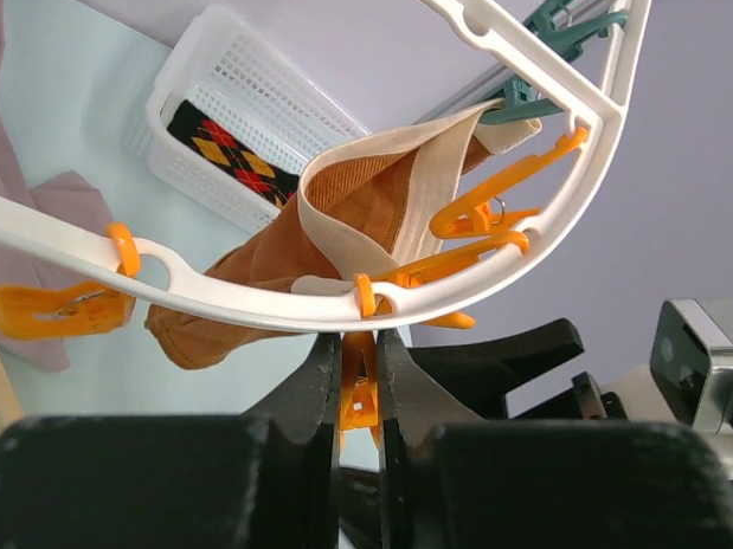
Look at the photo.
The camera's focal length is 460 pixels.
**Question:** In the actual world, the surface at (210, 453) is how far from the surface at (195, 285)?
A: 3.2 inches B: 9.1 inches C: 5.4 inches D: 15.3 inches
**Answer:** A

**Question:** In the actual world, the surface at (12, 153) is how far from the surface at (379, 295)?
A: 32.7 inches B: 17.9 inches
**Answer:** B

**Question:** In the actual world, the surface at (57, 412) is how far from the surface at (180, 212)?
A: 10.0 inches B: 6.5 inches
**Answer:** A

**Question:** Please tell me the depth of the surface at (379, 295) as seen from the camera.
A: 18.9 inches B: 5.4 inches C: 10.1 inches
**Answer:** B

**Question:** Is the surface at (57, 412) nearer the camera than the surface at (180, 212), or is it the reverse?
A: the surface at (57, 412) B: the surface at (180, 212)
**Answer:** A

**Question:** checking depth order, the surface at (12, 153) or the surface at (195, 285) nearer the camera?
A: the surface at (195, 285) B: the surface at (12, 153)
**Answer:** A

